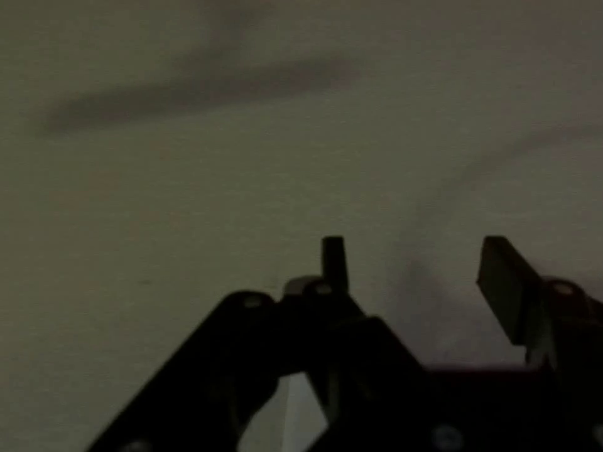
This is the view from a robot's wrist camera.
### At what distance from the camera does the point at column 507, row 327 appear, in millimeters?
140 mm

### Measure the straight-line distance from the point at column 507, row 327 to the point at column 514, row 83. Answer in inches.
10.7 in

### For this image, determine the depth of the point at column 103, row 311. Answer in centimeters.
23.7 cm

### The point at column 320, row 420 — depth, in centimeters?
19.1 cm

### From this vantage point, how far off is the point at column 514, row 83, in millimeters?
347 mm

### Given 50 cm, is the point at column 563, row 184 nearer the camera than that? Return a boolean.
true

